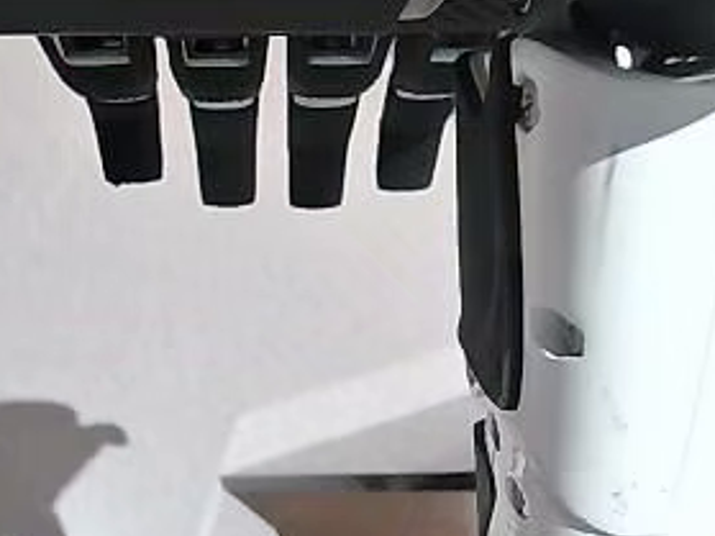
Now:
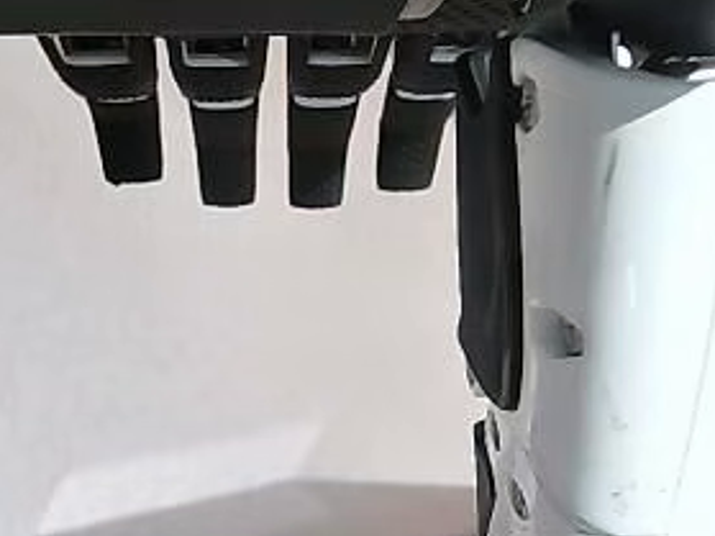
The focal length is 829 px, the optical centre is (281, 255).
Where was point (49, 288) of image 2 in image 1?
[193, 244]
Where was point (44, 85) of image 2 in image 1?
hidden
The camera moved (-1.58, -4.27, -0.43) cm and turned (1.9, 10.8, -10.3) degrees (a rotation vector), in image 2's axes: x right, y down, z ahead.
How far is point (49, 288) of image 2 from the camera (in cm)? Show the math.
In image 1: (193, 244)
Lens distortion: small
With the camera's turn undone = (193, 244) rotated by (-1.9, -10.8, 10.3) degrees = (32, 241)
Parallax in y = 241 - 288 = -47 px
Pixels from centre = 241 - 255 = -14 px
Depth = (focal length * move down - pixels from centre * move ahead) / parallax = (829 * (-4.27) - (-14) * (-0.43)) / (-47) = (-3539.83 - 6.02) / (-47) = -3545.85 / (-47) = 75.4 cm
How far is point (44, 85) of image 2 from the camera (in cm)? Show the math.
In image 1: hidden, so can't triangulate
Estimated depth ~ 82.4 cm
